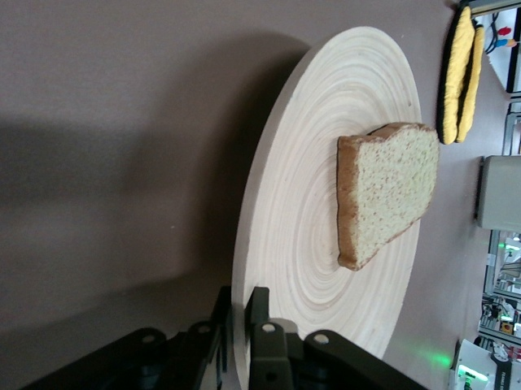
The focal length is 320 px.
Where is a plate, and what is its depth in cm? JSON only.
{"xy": [309, 204], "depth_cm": 22.8}
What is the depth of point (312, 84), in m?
0.182
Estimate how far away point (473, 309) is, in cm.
135.9
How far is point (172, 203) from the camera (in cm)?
16.6
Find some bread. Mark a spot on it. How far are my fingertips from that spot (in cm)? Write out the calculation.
Where the fingertips would meet: pixel (243, 317), depth ≈ 16.4 cm
Bread: pixel (391, 187), depth ≈ 27.6 cm
Forward = object depth - fingertip depth = 27.6 - 16.4 = 11.2 cm
Right of the fingertips ≈ 12.3 cm
Down from the fingertips ≈ -7.2 cm
Distance = √(forward² + right² + down²) = √(11.2² + 12.3² + (-7.2)²) = 18.1 cm
